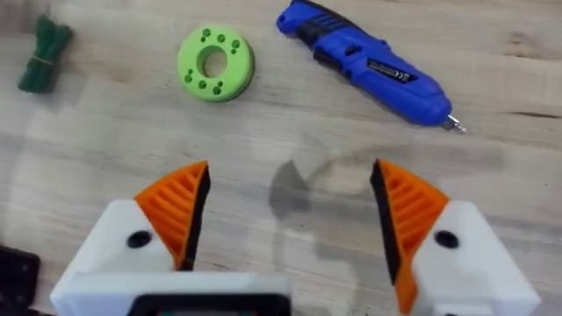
**Question:** Find the depth of the screwdriver at x=369, y=65.
**Answer:** 32.0 centimeters

**Question:** Tell me if the spot at x=31, y=88 is farther away than the spot at x=457, y=106.
**Answer:** yep

**Question:** So is the spot at x=219, y=141 further from the camera than 20 centimeters, would you say?
**Answer:** yep

**Question:** The spot at x=457, y=106 is how far from the green disc at x=215, y=64?
**Answer:** 28.0 centimeters

**Question:** How far does the spot at x=507, y=86 lie from the point of view of this shot?
**Answer:** 34.0 centimeters

**Question:** Depth to the green disc at x=215, y=64, please.
**Answer:** 39.1 centimeters

